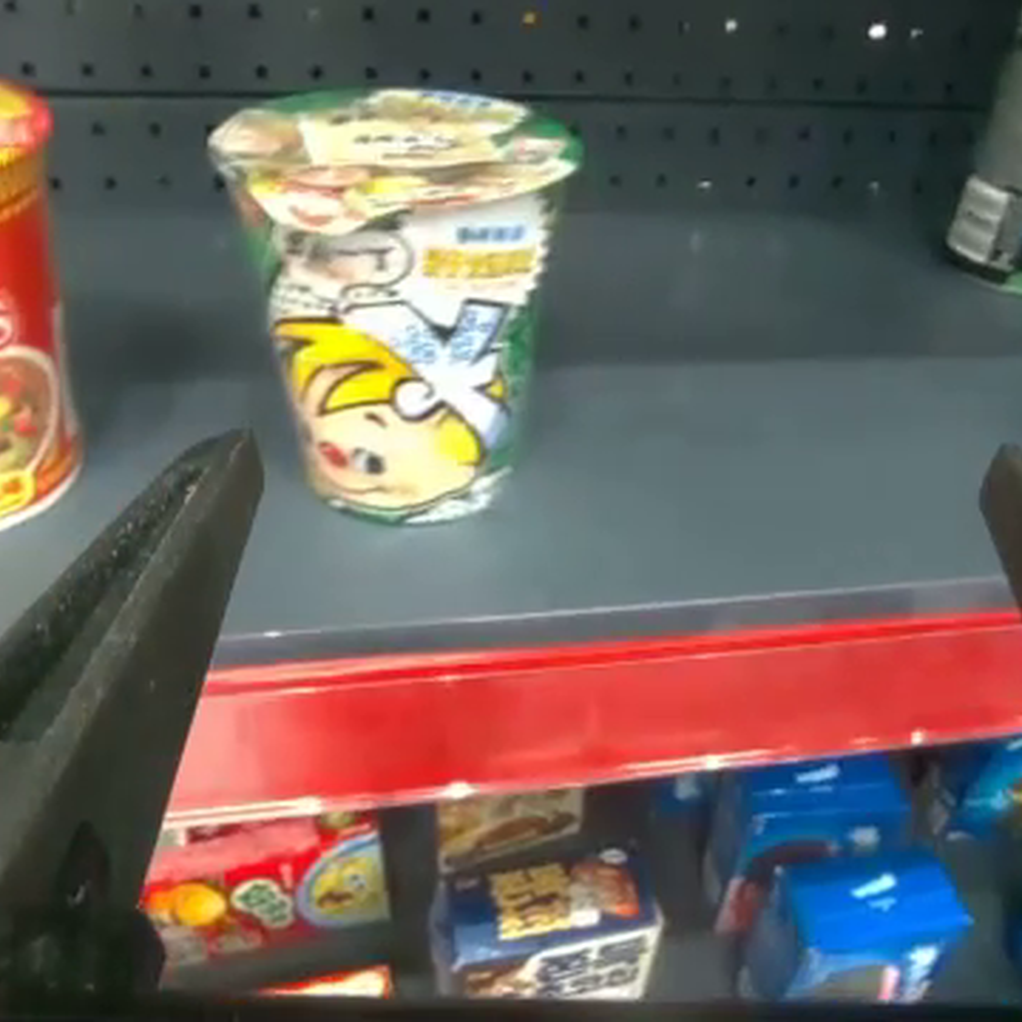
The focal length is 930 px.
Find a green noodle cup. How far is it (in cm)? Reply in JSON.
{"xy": [393, 183], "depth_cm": 20.9}
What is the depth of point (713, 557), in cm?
27.5
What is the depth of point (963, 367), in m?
0.381
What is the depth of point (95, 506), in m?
0.273
